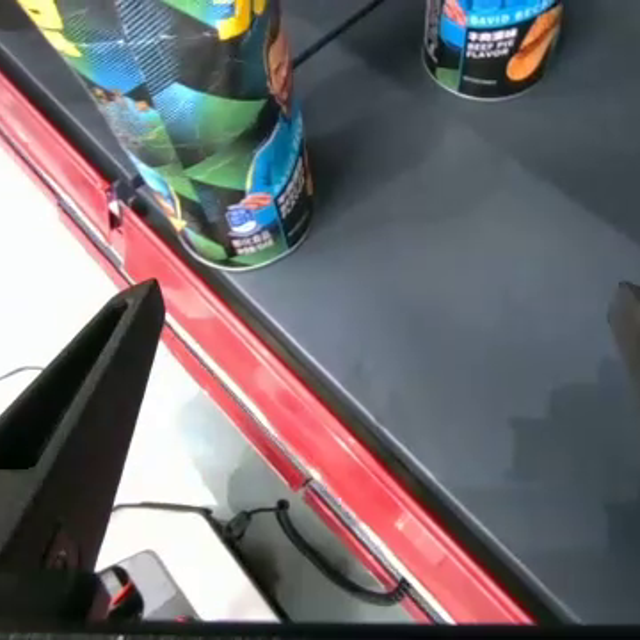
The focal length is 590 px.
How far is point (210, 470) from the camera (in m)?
1.128
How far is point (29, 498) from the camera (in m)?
0.074
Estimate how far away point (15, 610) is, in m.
0.068
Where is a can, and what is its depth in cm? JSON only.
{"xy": [489, 36], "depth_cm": 25.4}
